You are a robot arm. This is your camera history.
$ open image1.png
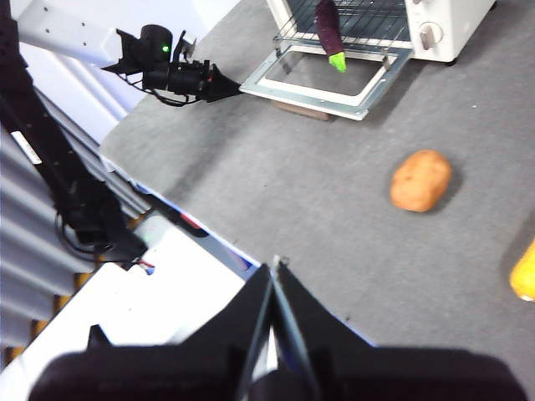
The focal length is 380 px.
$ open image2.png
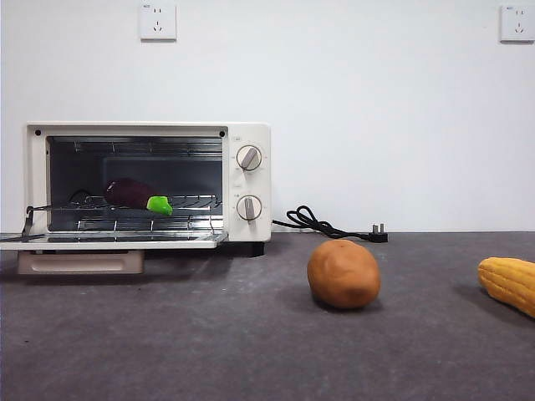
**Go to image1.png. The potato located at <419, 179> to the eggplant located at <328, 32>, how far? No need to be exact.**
roughly 0.31 meters

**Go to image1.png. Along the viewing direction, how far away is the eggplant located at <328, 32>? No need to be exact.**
roughly 0.62 meters

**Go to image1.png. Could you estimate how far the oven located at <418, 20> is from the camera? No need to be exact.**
roughly 0.56 meters

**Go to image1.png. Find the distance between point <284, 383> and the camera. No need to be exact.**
roughly 0.07 meters

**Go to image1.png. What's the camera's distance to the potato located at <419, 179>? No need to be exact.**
roughly 0.46 meters

